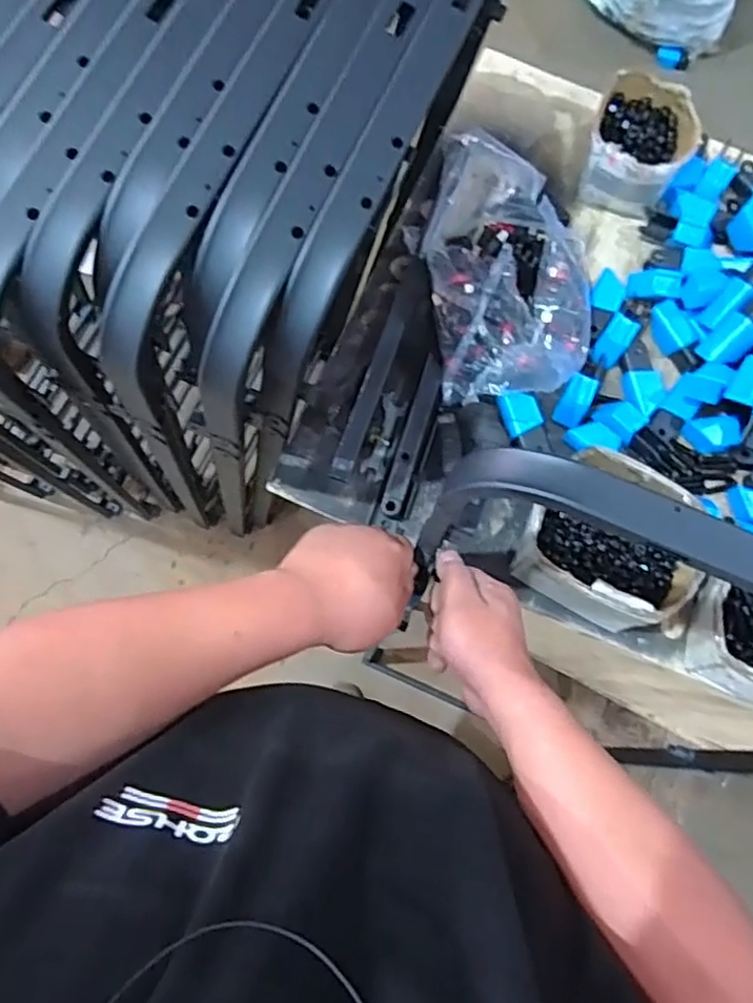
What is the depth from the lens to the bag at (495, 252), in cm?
67.2
